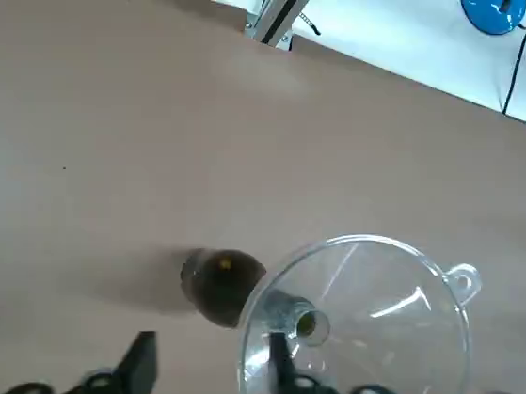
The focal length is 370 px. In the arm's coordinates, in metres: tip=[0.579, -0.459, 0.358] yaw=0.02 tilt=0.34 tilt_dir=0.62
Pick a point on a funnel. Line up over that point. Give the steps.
Funnel: at (358, 325)
Going straight down, the gripper lands at: (157, 283)
Offset right in the picture ≈ 0.104 m
Offset up in the picture ≈ -0.004 m
Picture right, in the arm's axes = (cos(yaw), sin(yaw)) = (cos(0.02), sin(0.02)) = (1.000, 0.020)
Picture up, in the arm's axes = (-sin(yaw), cos(yaw)) = (-0.020, 1.000)
Move = offset right · picture right + offset up · picture up = 0.104 · (1.000, 0.020) + (-0.004) · (-0.020, 1.000) = (0.104, -0.002) m
New position = tip + move = (0.579, -0.459) + (0.104, -0.002) = (0.683, -0.461) m
Distance to move = √(0.104² + (-0.002)²) = 0.104 m
Lined up before moving (within 0.02 m)? 0.104 ≥ 0.02, so no
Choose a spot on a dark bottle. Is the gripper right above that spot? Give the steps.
Dark bottle: at (224, 284)
Going straight down, the gripper lands at: (157, 283)
Offset right in the picture ≈ 0.054 m
Offset up in the picture ≈ 0.011 m
Picture right, in the arm's axes = (cos(yaw), sin(yaw)) = (cos(0.02), sin(0.02)) = (1.000, 0.020)
Picture up, in the arm's axes = (-sin(yaw), cos(yaw)) = (-0.020, 1.000)
Move = offset right · picture right + offset up · picture up = 0.054 · (1.000, 0.020) + 0.011 · (-0.020, 1.000) = (0.054, 0.012) m
New position = tip + move = (0.579, -0.459) + (0.054, 0.012) = (0.633, -0.447) m
Distance to move = √(0.054² + 0.012²) = 0.055 m
Lined up (within 0.02 m)? 0.055 ≥ 0.02, so no
